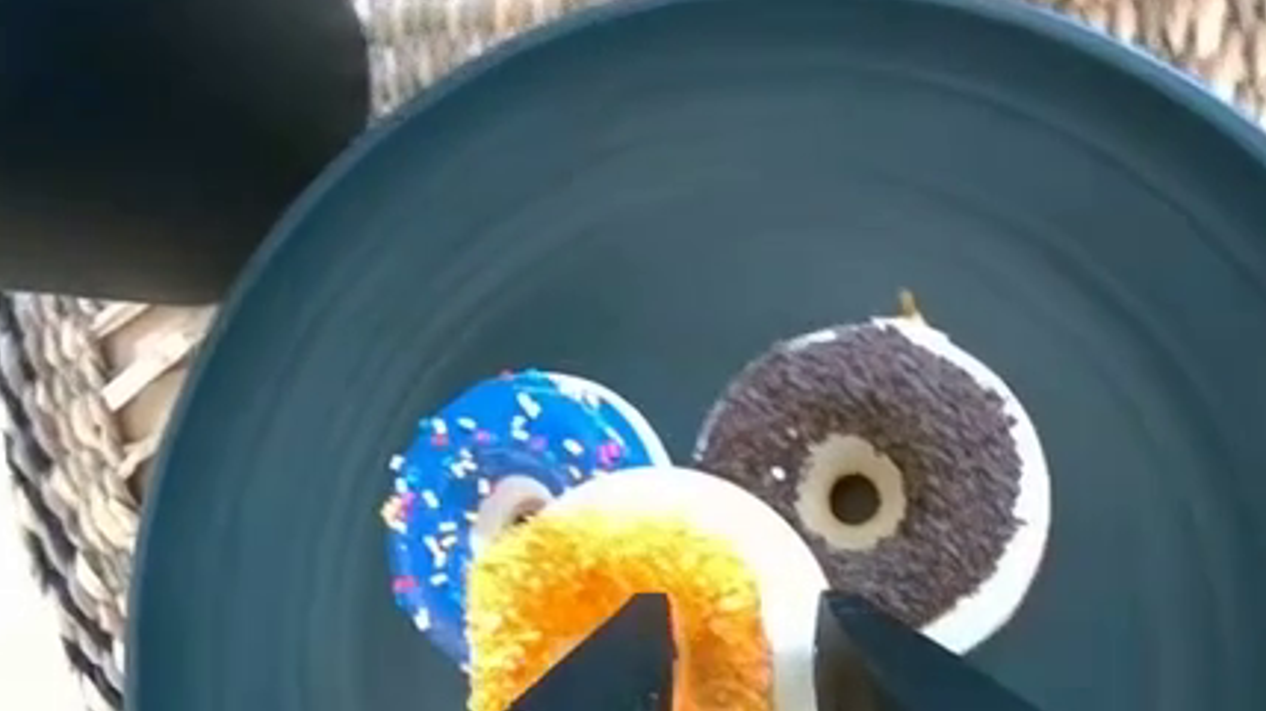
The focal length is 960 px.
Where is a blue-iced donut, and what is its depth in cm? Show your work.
Position in the image: (538, 429)
Endpoints: (394, 591), (598, 386)
Apparent size = sqrt((598 - 394)**2 + (591 - 386)**2) = 289 px
Actual size ~ 4.5 cm
Distance = focal length * actual size / apparent size = 960 * 4.5 / 289 = 14.9 cm
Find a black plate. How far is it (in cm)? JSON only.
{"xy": [753, 151], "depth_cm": 14.9}
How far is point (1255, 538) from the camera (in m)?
0.12
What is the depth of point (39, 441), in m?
0.21
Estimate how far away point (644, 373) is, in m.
0.15
